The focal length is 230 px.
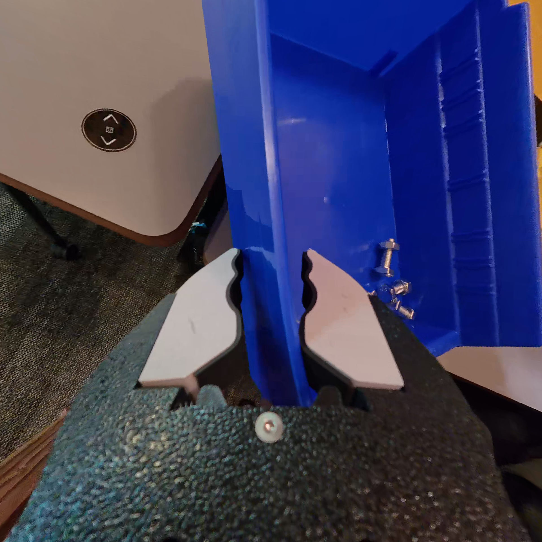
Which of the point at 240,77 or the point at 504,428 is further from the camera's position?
the point at 504,428

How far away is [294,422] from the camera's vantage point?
0.05 metres

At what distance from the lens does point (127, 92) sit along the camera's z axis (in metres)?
0.18

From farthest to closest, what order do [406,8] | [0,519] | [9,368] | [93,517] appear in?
[9,368] > [0,519] > [406,8] > [93,517]

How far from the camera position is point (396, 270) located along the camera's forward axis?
243 millimetres

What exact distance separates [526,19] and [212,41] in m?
0.20

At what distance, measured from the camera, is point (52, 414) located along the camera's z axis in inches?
27.67

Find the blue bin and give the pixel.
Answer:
(337, 146)

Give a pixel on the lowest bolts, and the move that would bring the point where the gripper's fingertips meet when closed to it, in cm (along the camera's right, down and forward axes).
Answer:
(405, 310), offset (13.7, 5.1, 8.8)

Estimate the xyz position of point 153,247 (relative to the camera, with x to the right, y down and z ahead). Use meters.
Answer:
(-0.444, -0.087, 0.860)

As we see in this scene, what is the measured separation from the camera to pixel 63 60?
16.8 centimetres

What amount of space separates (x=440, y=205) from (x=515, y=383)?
0.30 m

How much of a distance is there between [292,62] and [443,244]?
0.20 meters

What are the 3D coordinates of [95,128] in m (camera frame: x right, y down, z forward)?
(-0.129, -0.105, 0.167)

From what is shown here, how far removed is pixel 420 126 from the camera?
20.4 centimetres

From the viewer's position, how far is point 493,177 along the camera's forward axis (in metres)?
0.17

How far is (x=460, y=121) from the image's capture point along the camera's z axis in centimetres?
18.1

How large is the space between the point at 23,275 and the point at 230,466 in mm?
1052

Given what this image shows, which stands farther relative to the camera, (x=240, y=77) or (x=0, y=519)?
(x=0, y=519)
